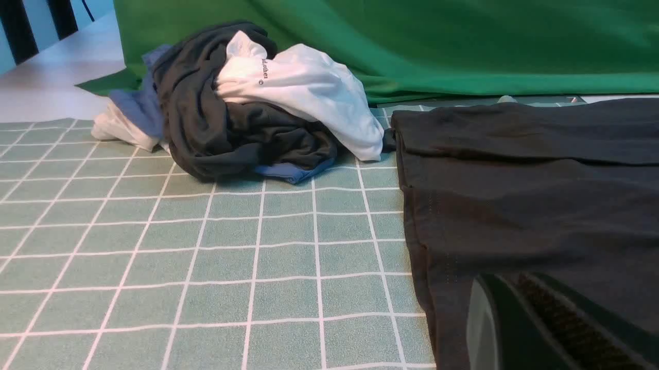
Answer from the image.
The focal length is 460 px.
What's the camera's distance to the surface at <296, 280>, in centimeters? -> The depth is 34.0 cm.
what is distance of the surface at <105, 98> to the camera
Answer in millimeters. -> Roughly 634 mm.
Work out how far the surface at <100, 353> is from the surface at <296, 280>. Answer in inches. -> ~5.2 in
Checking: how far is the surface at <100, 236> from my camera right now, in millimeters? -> It's roughly 383 mm from the lens.
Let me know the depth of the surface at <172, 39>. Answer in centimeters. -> 61.7 cm from the camera.
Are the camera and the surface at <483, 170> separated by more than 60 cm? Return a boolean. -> false
